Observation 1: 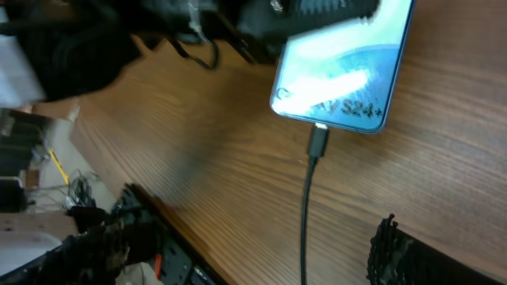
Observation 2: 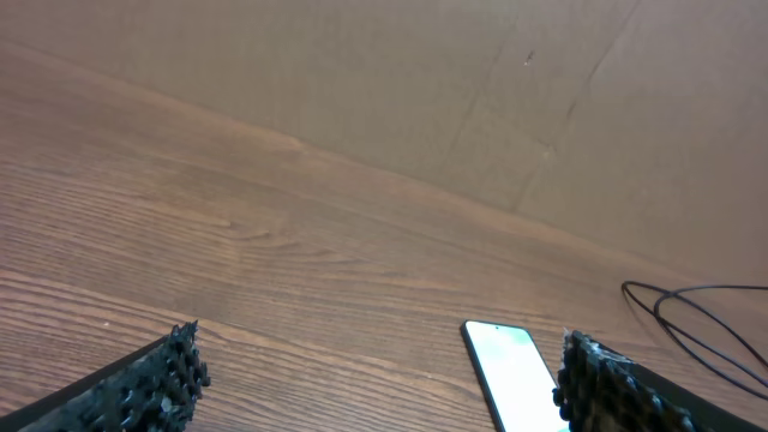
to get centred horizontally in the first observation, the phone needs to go left.
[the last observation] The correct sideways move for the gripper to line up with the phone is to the right.
